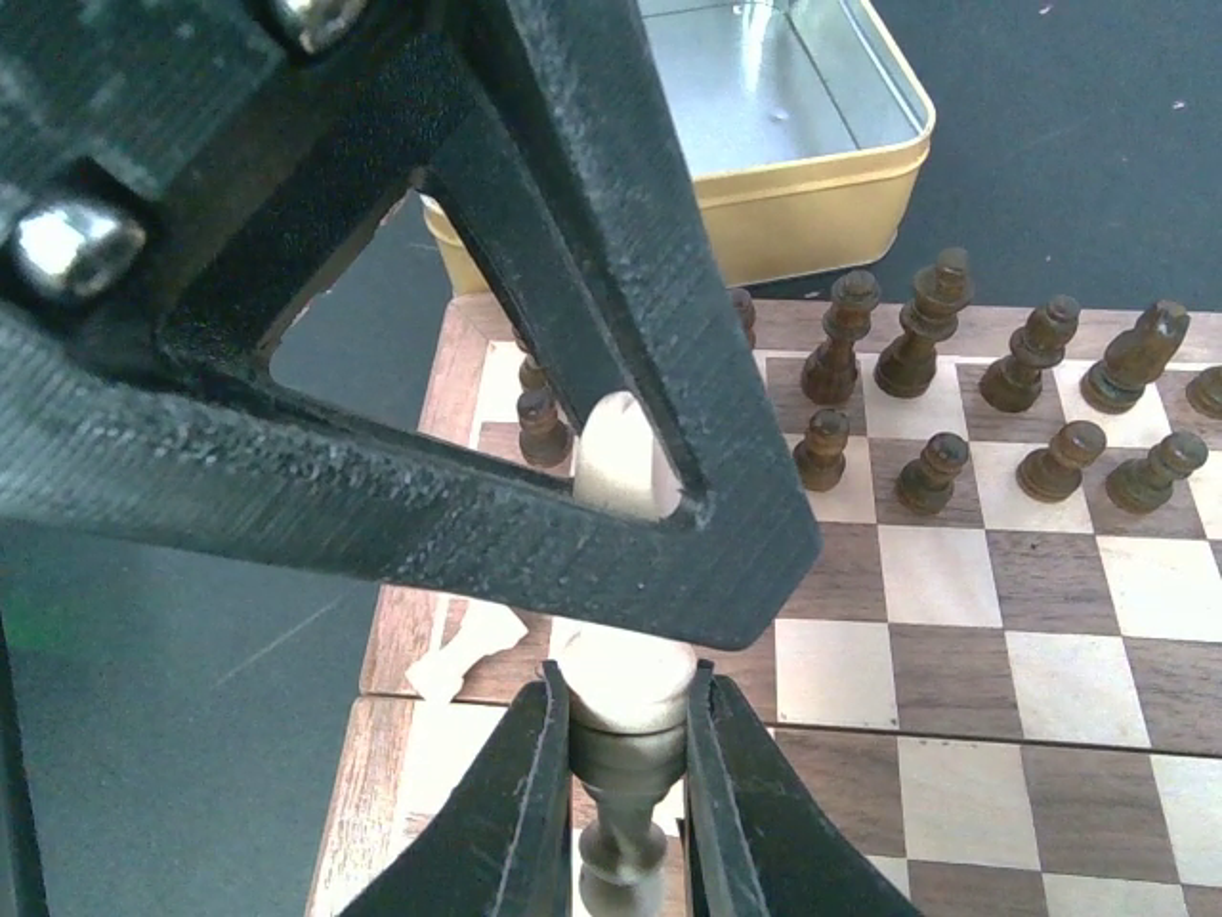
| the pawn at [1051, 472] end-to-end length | 2.8 cm. |
